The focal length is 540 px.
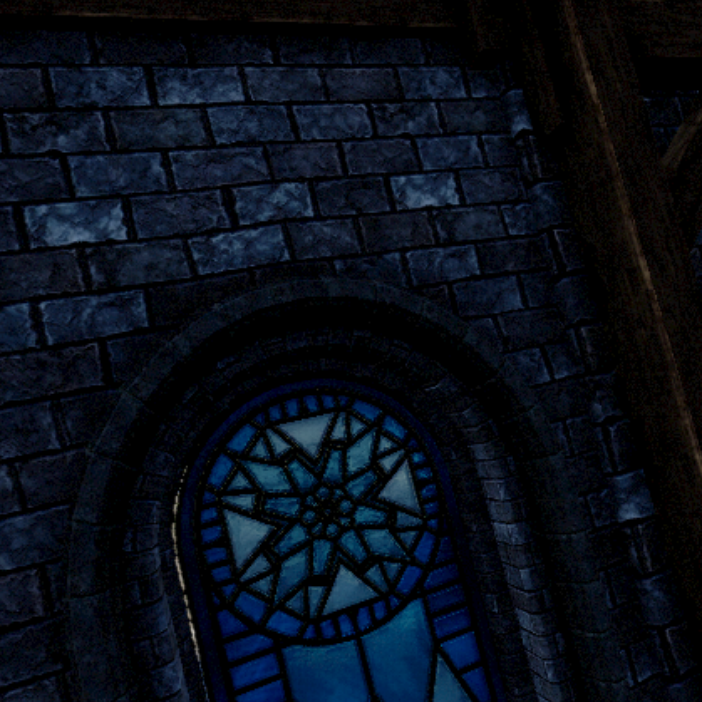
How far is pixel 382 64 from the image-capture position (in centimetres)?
263

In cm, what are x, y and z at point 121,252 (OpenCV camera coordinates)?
(-85, -36, 216)

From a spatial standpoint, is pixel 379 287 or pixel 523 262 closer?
pixel 379 287

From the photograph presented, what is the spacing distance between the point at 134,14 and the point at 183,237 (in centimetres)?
89

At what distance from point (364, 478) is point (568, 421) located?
39.9 inches

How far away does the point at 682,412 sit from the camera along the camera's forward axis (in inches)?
83.0

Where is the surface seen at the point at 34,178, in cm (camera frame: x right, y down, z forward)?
(-114, -62, 215)

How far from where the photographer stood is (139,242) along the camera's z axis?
7.15 ft

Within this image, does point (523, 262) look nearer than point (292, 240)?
No

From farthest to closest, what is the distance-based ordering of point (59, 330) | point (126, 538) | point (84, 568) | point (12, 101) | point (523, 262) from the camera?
point (523, 262)
point (12, 101)
point (59, 330)
point (126, 538)
point (84, 568)

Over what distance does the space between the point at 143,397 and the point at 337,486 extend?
1071 millimetres

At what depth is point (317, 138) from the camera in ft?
8.07

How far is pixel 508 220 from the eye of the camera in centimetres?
260

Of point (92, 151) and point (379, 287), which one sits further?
point (92, 151)

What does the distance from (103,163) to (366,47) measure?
51.0 inches

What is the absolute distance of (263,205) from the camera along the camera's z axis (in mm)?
2333

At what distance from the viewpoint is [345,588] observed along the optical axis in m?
2.42

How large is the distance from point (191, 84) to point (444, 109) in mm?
1136

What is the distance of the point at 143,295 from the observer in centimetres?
214

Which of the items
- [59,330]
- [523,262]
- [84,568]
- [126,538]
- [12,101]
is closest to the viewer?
[84,568]

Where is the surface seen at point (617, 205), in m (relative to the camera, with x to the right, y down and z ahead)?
(1.17, -0.63, 2.30)

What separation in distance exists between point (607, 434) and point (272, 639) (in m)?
1.79

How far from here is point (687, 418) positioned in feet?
6.86
